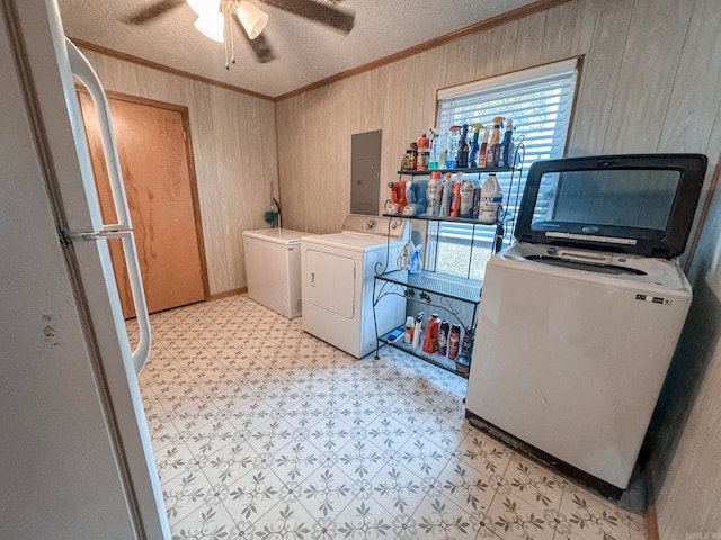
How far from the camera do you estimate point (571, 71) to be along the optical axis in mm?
1668

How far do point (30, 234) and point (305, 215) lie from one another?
10.1 feet

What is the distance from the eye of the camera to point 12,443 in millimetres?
461

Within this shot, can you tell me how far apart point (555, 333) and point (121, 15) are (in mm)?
3216

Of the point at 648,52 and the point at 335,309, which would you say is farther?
the point at 335,309

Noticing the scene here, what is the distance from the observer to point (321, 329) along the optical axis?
2502mm

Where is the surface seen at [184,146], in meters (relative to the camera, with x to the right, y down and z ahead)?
(-1.81, -1.27, 2.95)

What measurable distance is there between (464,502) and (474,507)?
0.14ft

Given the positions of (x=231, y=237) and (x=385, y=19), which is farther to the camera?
(x=231, y=237)

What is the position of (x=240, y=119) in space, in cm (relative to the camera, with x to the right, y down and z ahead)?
(-137, -171, 327)

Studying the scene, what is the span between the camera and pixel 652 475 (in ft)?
4.25

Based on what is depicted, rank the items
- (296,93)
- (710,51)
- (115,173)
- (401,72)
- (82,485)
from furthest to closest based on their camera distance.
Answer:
(296,93) → (401,72) → (710,51) → (115,173) → (82,485)

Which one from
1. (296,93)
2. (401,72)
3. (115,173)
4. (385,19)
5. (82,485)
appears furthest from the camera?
(296,93)

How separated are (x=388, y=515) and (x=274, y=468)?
0.56m

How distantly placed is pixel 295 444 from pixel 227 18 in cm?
265

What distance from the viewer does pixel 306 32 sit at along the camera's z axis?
2023 mm

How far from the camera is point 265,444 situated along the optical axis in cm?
150

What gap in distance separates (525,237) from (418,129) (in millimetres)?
1279

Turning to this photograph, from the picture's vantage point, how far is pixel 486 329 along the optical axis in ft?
4.79

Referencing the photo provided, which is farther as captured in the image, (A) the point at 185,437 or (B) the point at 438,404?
(B) the point at 438,404

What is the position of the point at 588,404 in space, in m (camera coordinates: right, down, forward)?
(0.96, 0.57, 1.21)

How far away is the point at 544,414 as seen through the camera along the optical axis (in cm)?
134

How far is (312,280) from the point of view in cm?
247
